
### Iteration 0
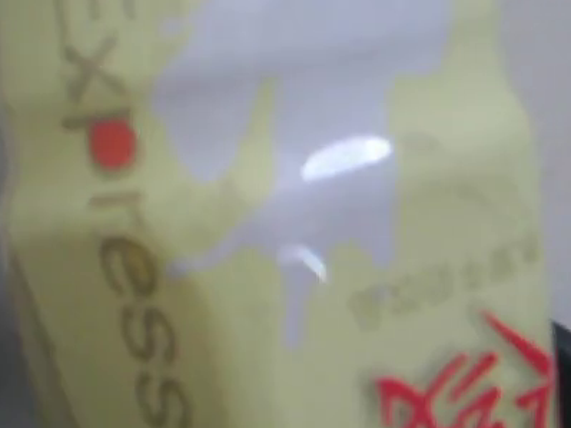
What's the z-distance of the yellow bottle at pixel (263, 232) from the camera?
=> 6.1 cm.

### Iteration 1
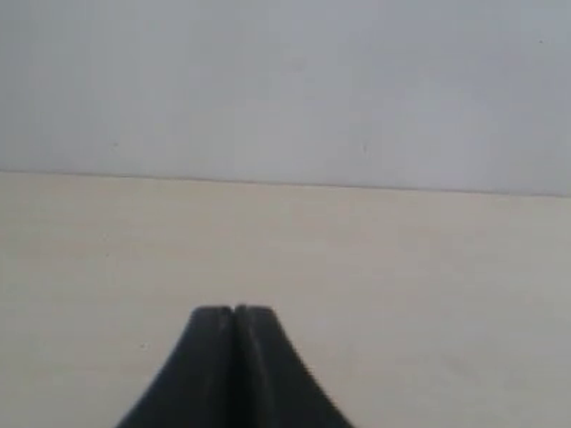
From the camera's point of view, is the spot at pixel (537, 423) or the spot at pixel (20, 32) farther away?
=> The spot at pixel (20, 32).
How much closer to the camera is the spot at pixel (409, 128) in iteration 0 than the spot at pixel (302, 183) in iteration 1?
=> 67.9 cm.

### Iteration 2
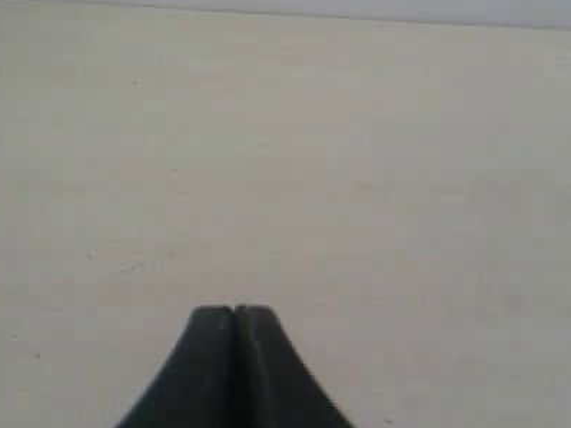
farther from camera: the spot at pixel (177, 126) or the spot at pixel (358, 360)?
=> The spot at pixel (177, 126).
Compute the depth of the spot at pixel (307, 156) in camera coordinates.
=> 49.0 cm.
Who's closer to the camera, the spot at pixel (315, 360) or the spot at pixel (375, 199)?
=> The spot at pixel (315, 360).
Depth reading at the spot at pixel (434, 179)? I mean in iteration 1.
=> 76.3 cm.
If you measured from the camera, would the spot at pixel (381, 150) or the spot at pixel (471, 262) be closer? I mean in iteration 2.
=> The spot at pixel (471, 262).
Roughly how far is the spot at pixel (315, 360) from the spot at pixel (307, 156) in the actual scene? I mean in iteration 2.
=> 17.8 cm.
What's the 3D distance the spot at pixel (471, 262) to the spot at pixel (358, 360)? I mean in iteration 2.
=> 10.8 cm.
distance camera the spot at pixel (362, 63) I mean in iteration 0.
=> 6.1 cm.
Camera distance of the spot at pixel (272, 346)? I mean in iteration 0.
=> 6.2 cm.
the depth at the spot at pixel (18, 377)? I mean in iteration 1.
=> 43.8 cm.
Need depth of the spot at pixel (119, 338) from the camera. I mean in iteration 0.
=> 6.6 cm.
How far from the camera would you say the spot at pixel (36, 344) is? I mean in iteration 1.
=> 46.7 cm.
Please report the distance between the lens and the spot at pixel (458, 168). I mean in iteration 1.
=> 76.1 cm.
